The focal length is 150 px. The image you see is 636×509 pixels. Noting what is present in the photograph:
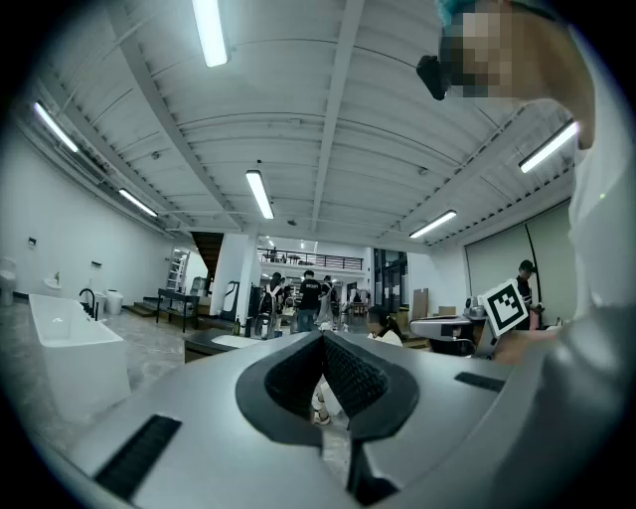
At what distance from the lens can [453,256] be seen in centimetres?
324.4

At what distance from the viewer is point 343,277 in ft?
19.273

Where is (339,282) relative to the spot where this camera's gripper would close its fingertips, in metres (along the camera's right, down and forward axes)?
(0.777, 0.974, 5.724)

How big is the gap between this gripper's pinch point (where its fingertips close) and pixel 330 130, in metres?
1.702

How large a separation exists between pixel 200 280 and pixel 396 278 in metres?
6.952

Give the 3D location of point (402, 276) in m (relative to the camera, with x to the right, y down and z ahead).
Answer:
(3.149, 0.757, 5.221)

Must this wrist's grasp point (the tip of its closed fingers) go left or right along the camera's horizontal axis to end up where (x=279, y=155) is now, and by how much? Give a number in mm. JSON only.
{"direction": "left", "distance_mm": 518}

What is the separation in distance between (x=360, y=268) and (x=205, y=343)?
18.547ft

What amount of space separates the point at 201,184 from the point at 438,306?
6.143 metres

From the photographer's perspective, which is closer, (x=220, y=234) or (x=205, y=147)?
(x=205, y=147)

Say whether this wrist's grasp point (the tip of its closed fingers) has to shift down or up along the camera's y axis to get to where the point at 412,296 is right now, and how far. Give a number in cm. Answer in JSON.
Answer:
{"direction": "down", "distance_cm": 127.6}

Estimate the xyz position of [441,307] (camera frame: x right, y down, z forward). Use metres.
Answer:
(3.432, 1.431, 3.418)

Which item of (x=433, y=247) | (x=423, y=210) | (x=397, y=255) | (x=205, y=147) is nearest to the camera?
(x=205, y=147)

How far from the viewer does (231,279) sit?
3849 mm

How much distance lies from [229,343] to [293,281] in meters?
4.851

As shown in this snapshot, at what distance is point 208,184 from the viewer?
2.021 m

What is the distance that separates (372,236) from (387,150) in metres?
2.660

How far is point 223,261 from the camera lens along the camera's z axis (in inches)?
144.21

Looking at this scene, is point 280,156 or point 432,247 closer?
point 280,156

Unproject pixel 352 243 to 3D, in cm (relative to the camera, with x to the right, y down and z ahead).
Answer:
(86.6, -36.4, 389.6)

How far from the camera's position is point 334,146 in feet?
4.980

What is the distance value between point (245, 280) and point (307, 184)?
2.537 metres

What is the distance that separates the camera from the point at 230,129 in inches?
49.54

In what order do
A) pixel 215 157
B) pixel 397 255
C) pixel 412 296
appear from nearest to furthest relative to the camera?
pixel 215 157
pixel 412 296
pixel 397 255

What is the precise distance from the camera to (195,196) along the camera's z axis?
247.5 centimetres

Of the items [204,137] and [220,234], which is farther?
[220,234]

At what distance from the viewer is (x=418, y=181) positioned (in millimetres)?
1830
